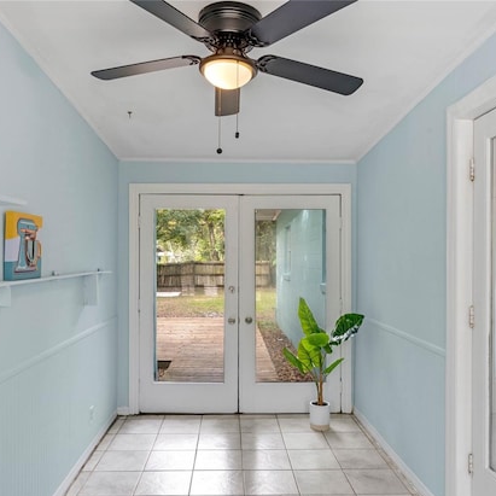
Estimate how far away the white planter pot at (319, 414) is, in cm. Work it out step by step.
Edge pixels: (315, 401), (315, 431)
Actual size ≈ 23.6 cm
Size in pixels = 431 - 401 = 30 px
Focal length ≈ 460 px
Distance from the camera = focal length · actual size / size in pixels = 460 · 23.6 / 30 = 361.9 cm
